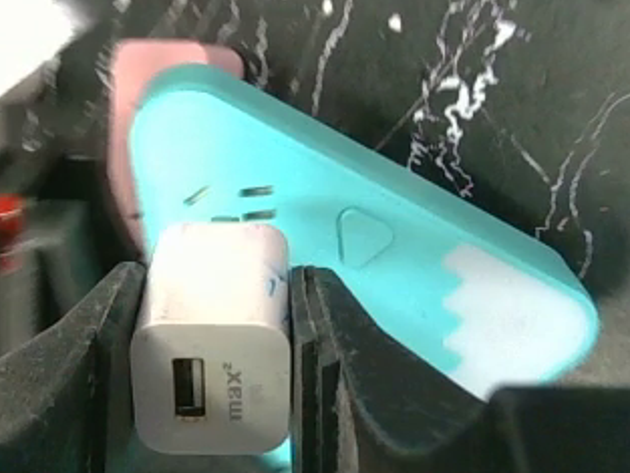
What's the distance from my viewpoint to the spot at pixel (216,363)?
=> Roughly 12.5 cm.
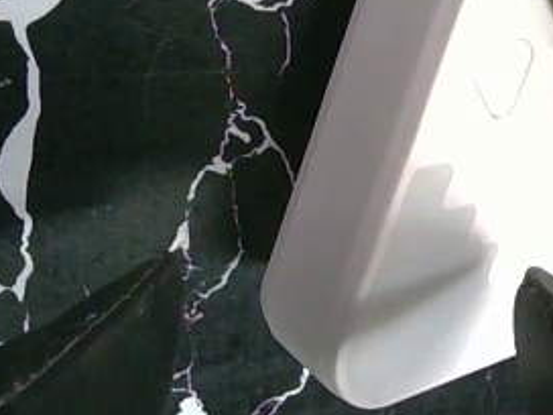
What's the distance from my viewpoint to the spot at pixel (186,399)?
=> Roughly 20.9 cm.
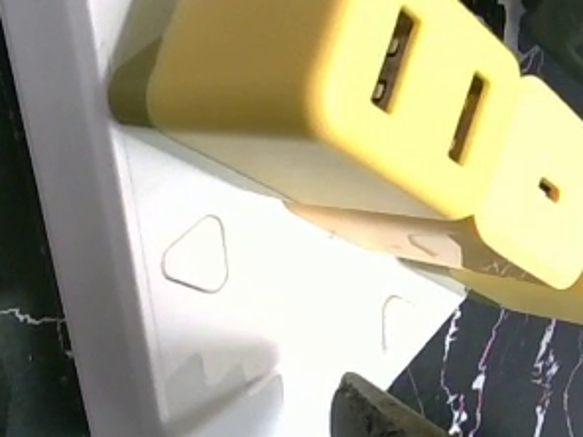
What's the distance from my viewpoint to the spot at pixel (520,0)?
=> Roughly 23.7 cm.
